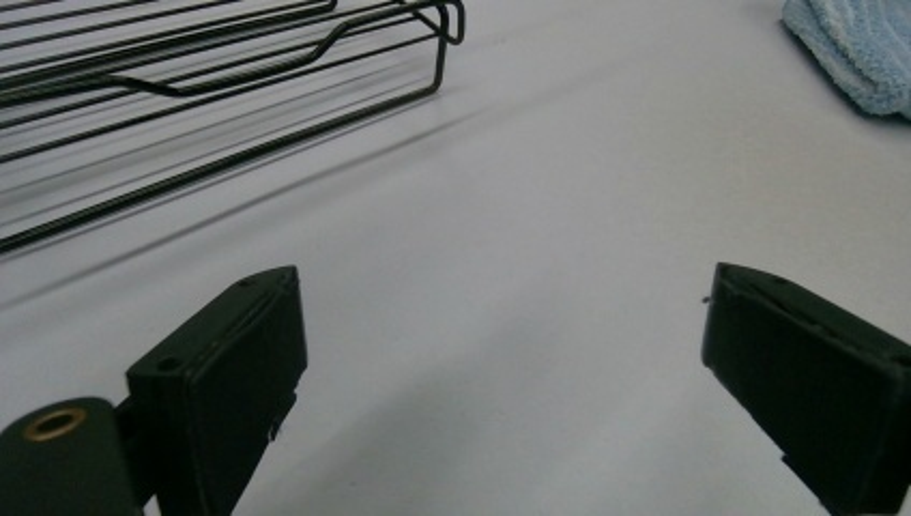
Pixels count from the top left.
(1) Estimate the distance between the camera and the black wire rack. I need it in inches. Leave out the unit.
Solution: 8.3
